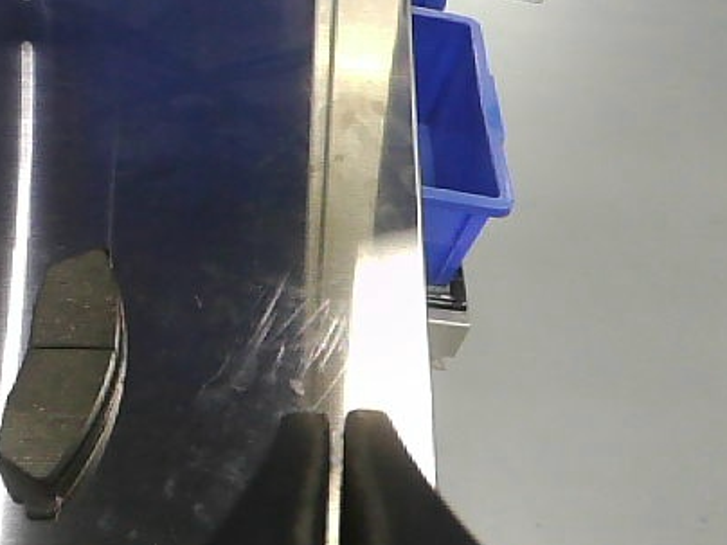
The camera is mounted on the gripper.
[request] What's the distance from my viewpoint to the spot at column 26, row 130?
[reply] 0.43 m
[request] What distance separates the spot at column 493, row 322 from the camera?
[reply] 1.34 m
[request] what is distance of the spot at column 580, row 173 to the camera
[reply] 1.57 m
[request] How far away from the viewer does the spot at column 528, row 209 sit?
[reply] 1.49 m
[request] So which is further, the spot at column 528, row 279 or the spot at column 628, row 9?
[reply] the spot at column 628, row 9
[request] Does the spot at column 609, row 211 lie beyond 0.7 m of the camera? Write 1 for yes and 0 for no.
[reply] 1
